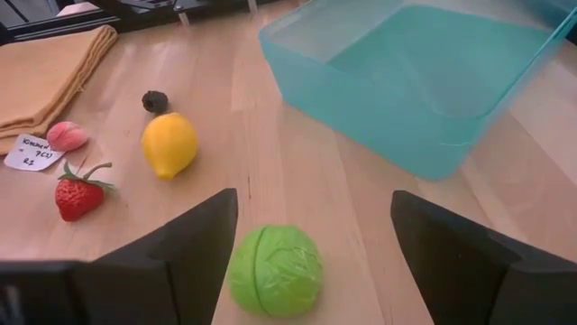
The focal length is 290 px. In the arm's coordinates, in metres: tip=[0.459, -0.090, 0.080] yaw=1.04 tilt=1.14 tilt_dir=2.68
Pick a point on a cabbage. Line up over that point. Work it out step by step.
Cabbage: pixel (274, 269)
Where the gripper would land: (329, 295)
Offset right in the picture ≈ -0.025 m
Offset up in the picture ≈ 0.001 m
Picture right, in the arm's axes = (cos(yaw), sin(yaw)) = (cos(1.04), sin(1.04)) = (0.506, 0.862)
Picture up, in the arm's axes = (-sin(yaw), cos(yaw)) = (-0.862, 0.506)
Move = offset right × picture right + offset up × picture up = -0.025 × (0.506, 0.862) + 0.001 × (-0.862, 0.506) = (-0.014, -0.021) m
New position = tip + move = (0.459, -0.090) + (-0.014, -0.021) = (0.445, -0.111) m
Length of the move = √((-0.014)² + (-0.021)²) = 0.025 m
Already lined up (within 0.02 m)? 0.025 ≥ 0.02, so no
